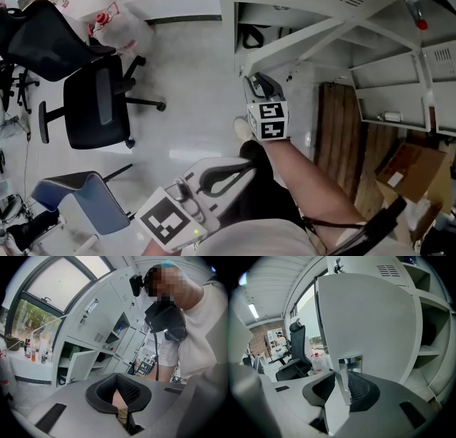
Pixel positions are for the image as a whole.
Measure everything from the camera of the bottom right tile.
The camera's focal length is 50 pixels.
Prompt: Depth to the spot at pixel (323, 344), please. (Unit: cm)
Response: The spot at pixel (323, 344) sits about 131.6 cm away.

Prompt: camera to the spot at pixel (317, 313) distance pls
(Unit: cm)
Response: Approximately 112.3 cm.

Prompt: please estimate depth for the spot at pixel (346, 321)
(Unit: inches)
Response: 3.6 in, roughly.

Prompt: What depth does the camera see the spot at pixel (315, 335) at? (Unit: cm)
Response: It's about 159.5 cm away.

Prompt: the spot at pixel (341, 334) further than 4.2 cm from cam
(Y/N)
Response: Y.

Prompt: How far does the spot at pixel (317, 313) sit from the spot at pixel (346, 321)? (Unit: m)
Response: My estimate is 1.414 m.

